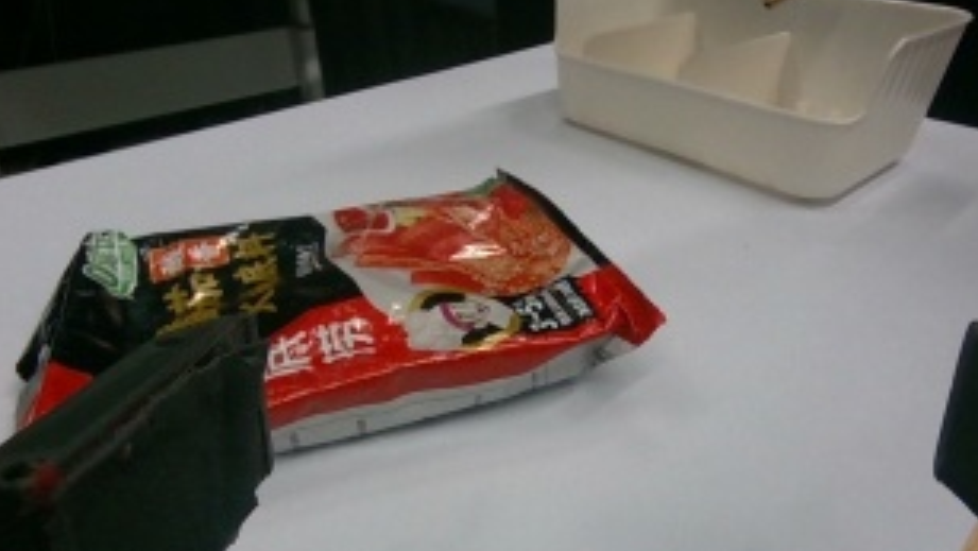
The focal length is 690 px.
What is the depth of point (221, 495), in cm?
7.4
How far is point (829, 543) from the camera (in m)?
0.207
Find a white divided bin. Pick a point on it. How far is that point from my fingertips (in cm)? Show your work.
Where the fingertips would meet: pixel (597, 365), depth ≈ 11.4 cm
White divided bin: pixel (804, 90), depth ≈ 49.1 cm
Forward = object depth − fingertip depth = 49.1 − 11.4 = 37.7 cm
Right of the fingertips ≈ 17.9 cm
Down from the fingertips ≈ -17.1 cm
Distance = √(forward² + right² + down²) = √(37.7² + 17.9² + (-17.1)²) = 45.1 cm
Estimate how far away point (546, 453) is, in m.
0.235
